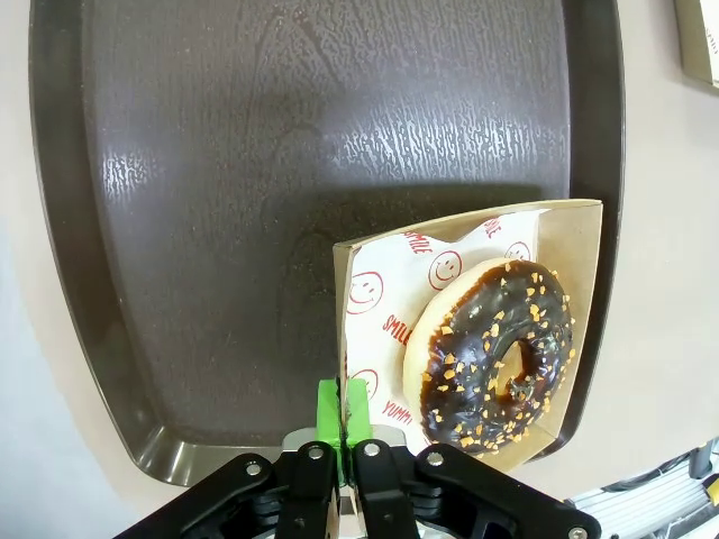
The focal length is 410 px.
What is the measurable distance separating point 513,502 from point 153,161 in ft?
0.666

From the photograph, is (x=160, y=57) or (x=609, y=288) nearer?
(x=160, y=57)

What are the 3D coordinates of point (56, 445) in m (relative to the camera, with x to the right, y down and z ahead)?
(-0.245, 0.139, 0.253)

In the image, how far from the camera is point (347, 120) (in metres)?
0.180

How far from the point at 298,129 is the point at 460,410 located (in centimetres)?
14.6

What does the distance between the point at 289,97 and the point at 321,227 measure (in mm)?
65

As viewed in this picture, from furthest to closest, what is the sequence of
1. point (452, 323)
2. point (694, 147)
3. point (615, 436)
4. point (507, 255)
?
point (615, 436)
point (694, 147)
point (507, 255)
point (452, 323)

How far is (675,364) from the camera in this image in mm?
254

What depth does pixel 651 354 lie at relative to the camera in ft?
0.811

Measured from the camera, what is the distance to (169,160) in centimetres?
18.2

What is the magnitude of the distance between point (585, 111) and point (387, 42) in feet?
0.348

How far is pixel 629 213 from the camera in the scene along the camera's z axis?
209 mm

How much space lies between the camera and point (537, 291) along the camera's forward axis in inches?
6.55

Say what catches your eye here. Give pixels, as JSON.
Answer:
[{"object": "paper box", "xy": [371, 253]}]

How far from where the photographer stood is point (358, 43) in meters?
0.167

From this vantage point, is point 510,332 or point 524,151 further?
point 524,151

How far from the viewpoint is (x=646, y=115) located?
0.187 m

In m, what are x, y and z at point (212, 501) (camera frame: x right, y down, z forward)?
(-0.032, 0.051, 0.080)
